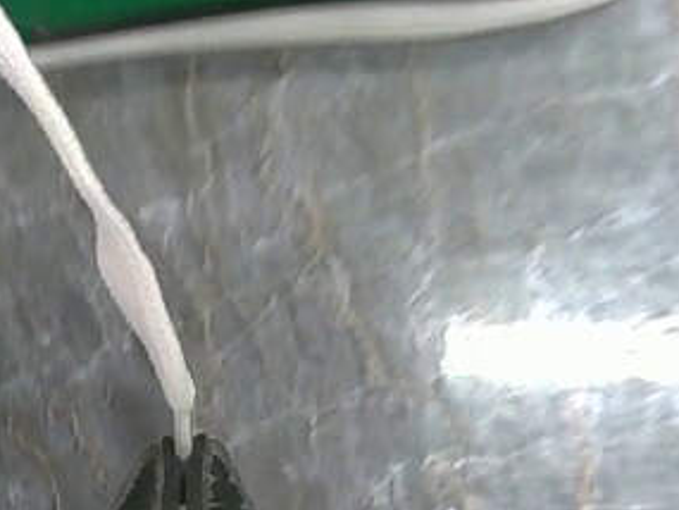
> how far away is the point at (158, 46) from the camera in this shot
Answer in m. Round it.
Around 0.13 m.
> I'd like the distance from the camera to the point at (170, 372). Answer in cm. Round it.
I'd estimate 15 cm.
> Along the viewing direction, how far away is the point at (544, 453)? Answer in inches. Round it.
Roughly 6 in from the viewpoint.
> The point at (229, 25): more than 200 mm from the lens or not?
no
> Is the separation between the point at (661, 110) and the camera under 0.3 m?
yes
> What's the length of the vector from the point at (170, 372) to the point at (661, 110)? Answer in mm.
About 83 mm.
